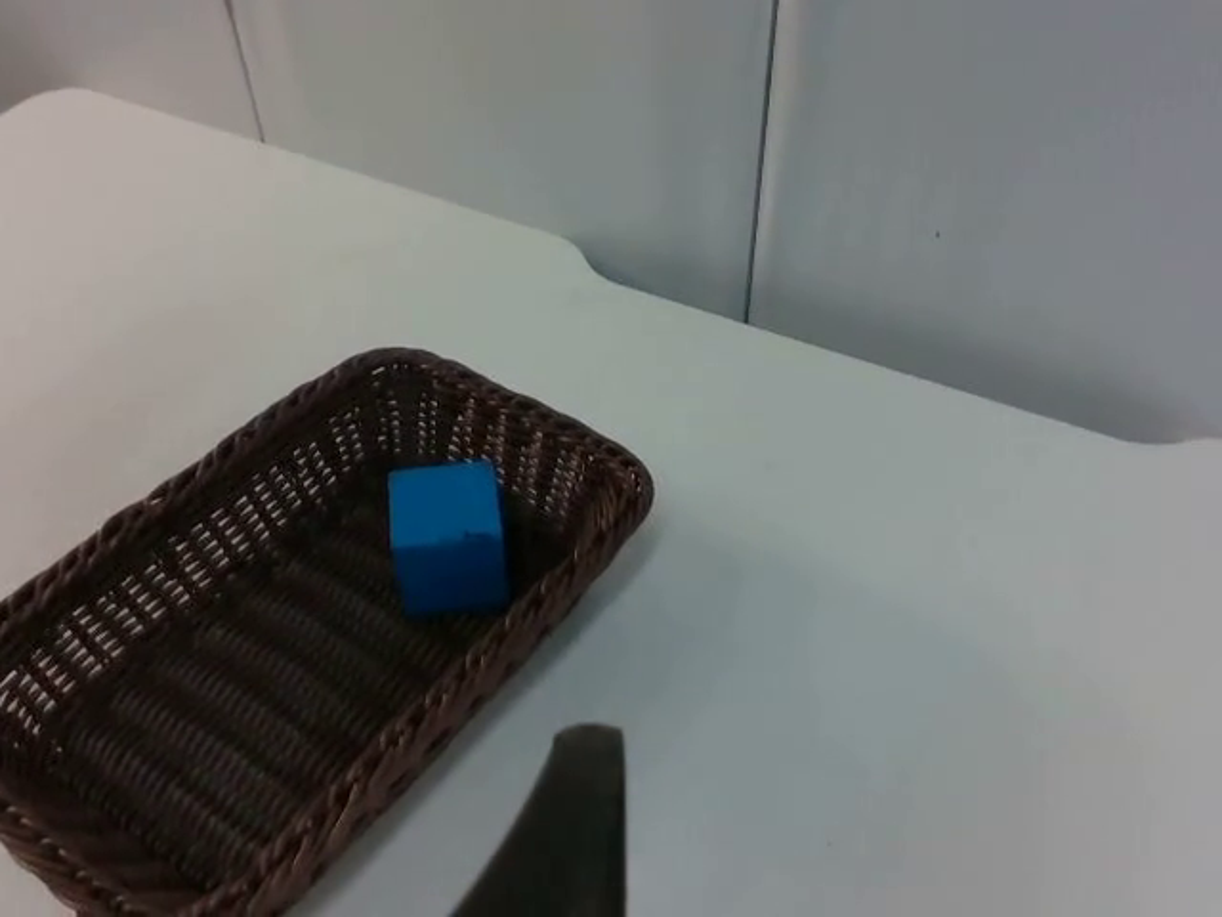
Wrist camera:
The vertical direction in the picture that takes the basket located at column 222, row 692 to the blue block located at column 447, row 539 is up.
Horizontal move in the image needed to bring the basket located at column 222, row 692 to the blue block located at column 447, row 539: right.
